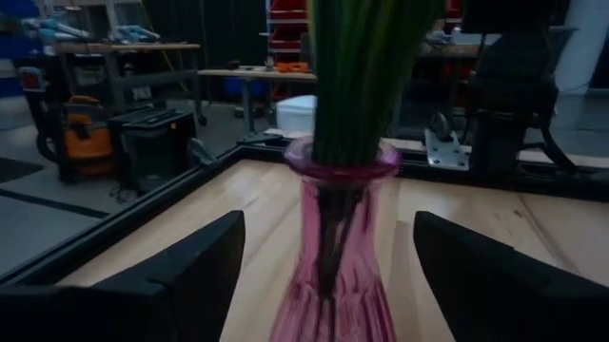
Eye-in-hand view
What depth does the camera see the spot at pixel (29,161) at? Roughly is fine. approximately 106 inches
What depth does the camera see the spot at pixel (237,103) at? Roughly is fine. approximately 159 inches
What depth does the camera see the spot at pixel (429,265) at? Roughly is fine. approximately 4 inches
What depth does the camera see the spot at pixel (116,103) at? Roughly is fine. approximately 110 inches
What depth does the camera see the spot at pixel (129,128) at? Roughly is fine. approximately 77 inches
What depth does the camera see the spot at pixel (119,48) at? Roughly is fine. approximately 111 inches
